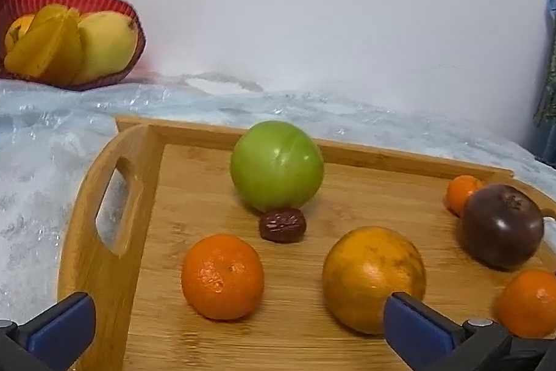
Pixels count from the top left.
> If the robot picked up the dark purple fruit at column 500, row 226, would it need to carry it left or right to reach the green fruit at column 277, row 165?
left
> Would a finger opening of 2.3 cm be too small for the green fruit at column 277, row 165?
Yes.
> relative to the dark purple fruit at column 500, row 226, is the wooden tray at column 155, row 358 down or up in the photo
down
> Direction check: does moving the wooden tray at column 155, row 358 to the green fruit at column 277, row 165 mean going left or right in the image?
right
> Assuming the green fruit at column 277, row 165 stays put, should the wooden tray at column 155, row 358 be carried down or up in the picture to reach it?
up
